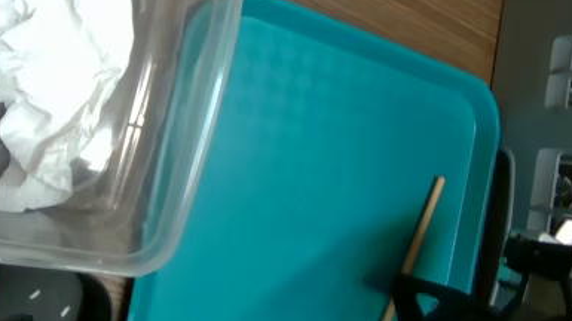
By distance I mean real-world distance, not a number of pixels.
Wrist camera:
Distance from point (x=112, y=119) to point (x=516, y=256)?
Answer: 270 millimeters
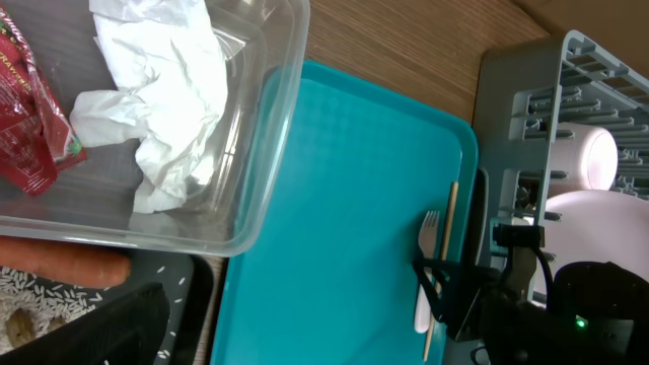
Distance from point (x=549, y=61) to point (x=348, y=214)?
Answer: 296 millimeters
